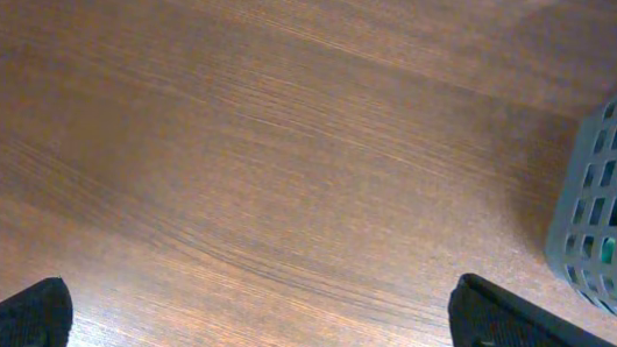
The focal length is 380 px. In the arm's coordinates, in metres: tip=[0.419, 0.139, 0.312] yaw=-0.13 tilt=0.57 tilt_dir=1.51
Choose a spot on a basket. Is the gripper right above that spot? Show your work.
Basket: pixel (604, 216)
Going straight down, the gripper lands at: (279, 227)
Offset right in the picture ≈ 0.274 m
Offset up in the picture ≈ 0.018 m
Picture right, in the arm's axes = (cos(yaw), sin(yaw)) = (cos(-0.13), sin(-0.13)) = (0.992, -0.130)
Picture up, in the arm's axes = (-sin(yaw), cos(yaw)) = (0.130, 0.992)
Move = offset right · picture right + offset up · picture up = 0.274 · (0.992, -0.130) + 0.018 · (0.130, 0.992) = (0.274, -0.018) m
Target = tip + move = (0.419, 0.139) + (0.274, -0.018) = (0.693, 0.121) m
Length of the move = √(0.274² + (-0.018)²) = 0.275 m
Lined up (within 0.02 m)? 0.275 ≥ 0.02, so no
